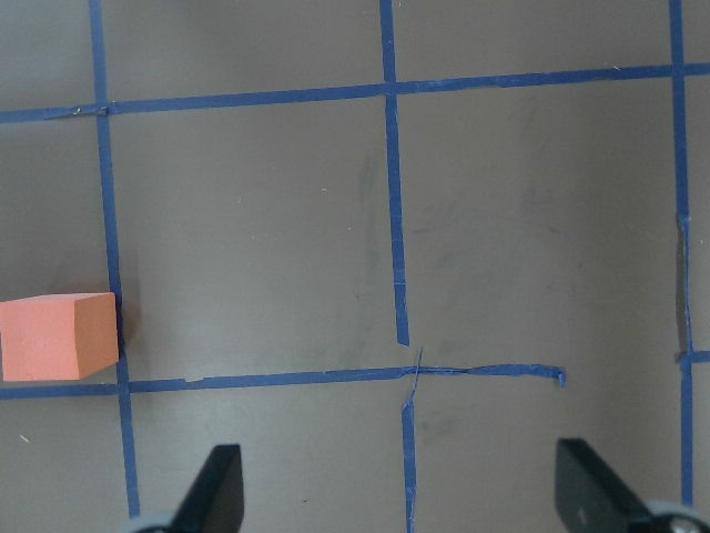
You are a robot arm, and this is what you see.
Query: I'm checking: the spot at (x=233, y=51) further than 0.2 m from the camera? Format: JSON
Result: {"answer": true}
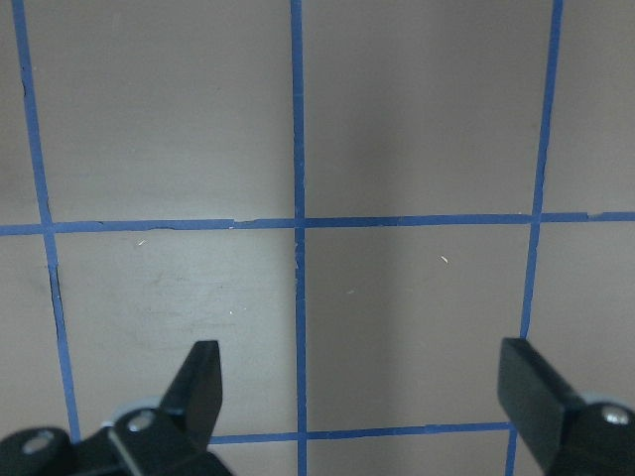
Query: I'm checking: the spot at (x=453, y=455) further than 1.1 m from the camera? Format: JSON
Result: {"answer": false}
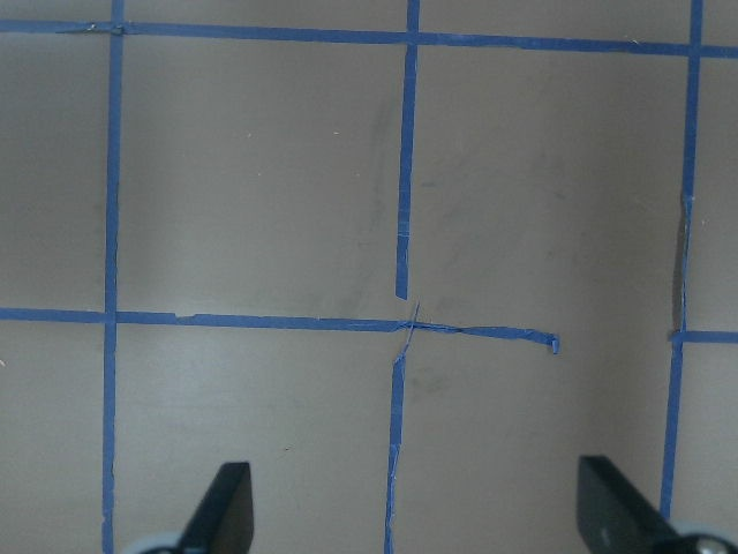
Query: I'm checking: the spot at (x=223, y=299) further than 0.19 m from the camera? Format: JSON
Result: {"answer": true}
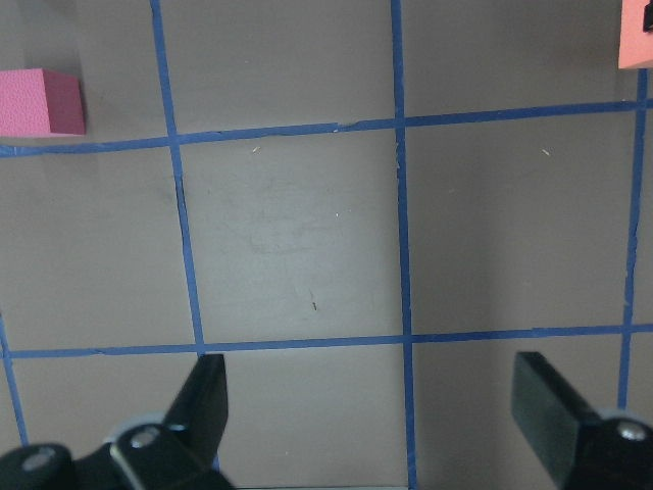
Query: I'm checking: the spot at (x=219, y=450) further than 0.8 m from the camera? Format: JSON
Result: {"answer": false}
